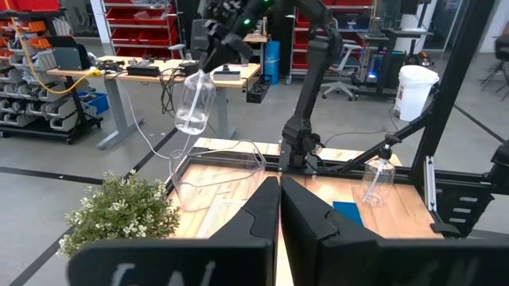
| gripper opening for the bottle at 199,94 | 0.07 meters |
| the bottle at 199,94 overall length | 0.14 meters |
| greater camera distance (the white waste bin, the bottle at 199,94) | the white waste bin |
